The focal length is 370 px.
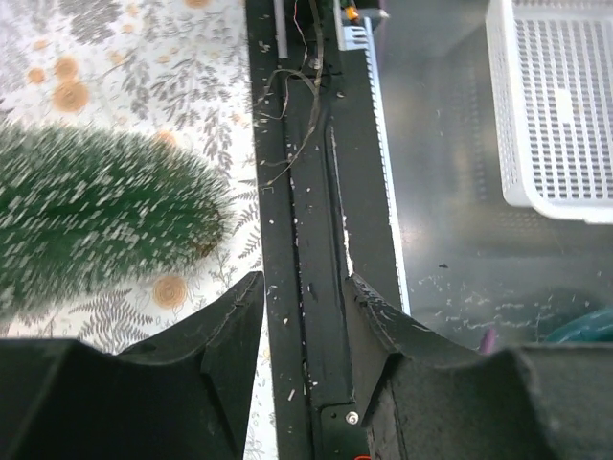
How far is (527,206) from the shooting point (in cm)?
43.1

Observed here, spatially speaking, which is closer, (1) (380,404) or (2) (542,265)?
(1) (380,404)

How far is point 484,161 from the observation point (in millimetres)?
486

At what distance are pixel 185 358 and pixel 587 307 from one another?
547mm

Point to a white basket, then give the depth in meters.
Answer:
(556, 106), 0.500 meters

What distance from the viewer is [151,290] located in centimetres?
44.6

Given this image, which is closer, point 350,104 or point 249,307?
point 249,307

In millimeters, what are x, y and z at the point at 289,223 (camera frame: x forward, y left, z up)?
(470, 23, 12)

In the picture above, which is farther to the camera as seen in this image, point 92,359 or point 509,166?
point 509,166

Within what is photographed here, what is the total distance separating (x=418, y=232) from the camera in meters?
0.47

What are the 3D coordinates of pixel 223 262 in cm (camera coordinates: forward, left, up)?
(45.5, 10.2, -3.5)

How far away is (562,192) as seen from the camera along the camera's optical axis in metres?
0.48

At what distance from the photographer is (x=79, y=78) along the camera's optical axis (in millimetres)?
489

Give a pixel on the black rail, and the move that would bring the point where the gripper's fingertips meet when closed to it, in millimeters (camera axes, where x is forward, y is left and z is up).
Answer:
(311,192), offset (324, -7, 72)

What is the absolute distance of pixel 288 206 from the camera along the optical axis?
47.3 cm

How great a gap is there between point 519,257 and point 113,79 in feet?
1.89

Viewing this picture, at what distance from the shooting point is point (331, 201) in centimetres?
47.1

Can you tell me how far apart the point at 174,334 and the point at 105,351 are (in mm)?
424

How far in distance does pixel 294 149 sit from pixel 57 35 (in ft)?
1.17
